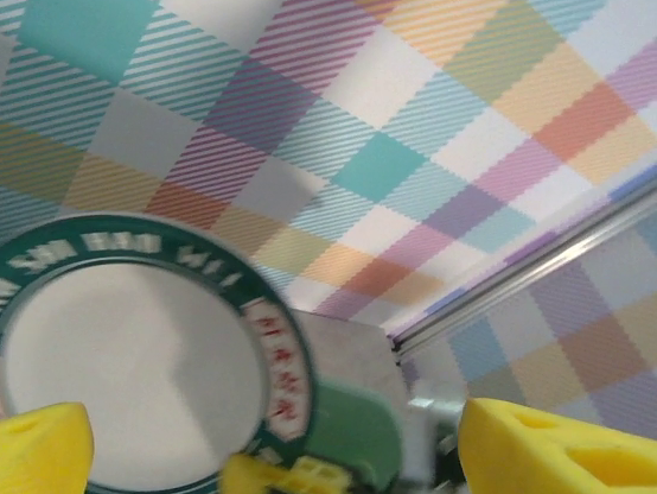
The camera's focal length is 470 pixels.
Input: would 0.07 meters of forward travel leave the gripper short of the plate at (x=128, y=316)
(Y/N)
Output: Y
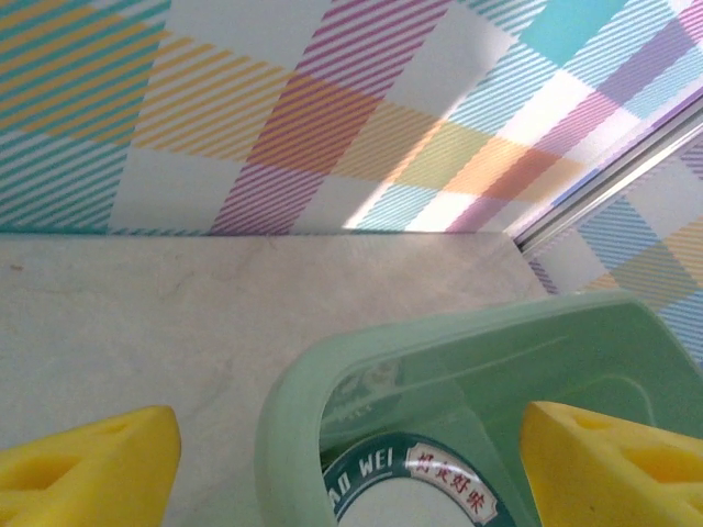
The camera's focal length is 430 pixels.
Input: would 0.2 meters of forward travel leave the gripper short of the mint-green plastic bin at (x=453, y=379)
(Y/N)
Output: N
